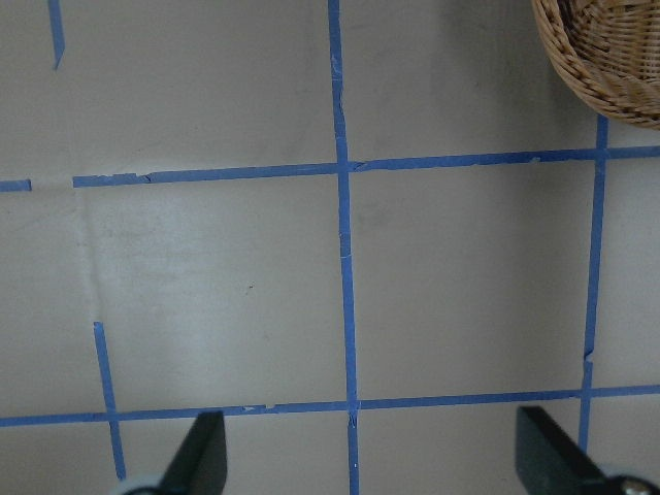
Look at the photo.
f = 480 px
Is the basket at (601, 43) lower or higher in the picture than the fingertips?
higher
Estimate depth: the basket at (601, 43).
around 0.404 meters
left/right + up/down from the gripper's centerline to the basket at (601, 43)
right 0.217 meters, up 0.209 meters
